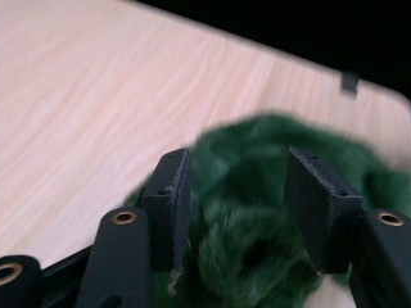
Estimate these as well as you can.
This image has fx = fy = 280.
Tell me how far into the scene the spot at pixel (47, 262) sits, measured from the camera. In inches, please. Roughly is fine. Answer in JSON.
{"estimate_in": 7}

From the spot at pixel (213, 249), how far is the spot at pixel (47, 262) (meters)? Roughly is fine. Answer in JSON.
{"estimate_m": 0.12}

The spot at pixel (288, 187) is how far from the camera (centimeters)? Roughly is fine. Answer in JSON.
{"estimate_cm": 10}

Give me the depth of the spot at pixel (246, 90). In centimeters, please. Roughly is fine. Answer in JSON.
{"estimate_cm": 32}

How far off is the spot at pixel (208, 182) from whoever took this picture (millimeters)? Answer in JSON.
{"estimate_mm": 131}

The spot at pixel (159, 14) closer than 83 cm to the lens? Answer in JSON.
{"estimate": true}

